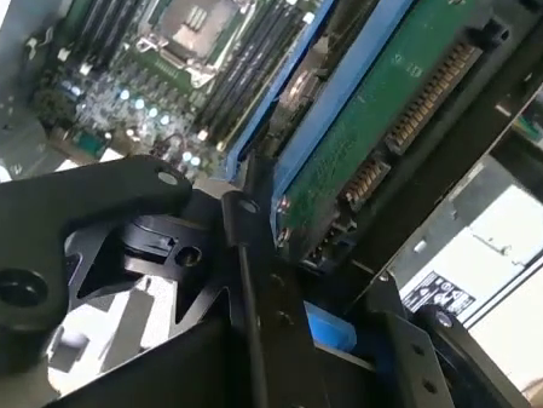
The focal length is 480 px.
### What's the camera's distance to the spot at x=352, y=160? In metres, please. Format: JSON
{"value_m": 0.112}

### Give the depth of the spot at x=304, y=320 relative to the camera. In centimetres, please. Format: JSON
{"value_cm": 8.6}

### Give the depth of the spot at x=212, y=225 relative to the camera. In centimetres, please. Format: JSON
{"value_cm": 11.6}

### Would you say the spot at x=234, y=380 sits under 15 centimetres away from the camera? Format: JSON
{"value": true}

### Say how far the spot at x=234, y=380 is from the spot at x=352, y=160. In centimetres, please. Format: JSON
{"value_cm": 5.8}

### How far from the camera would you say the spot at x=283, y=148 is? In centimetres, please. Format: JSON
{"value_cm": 15.0}

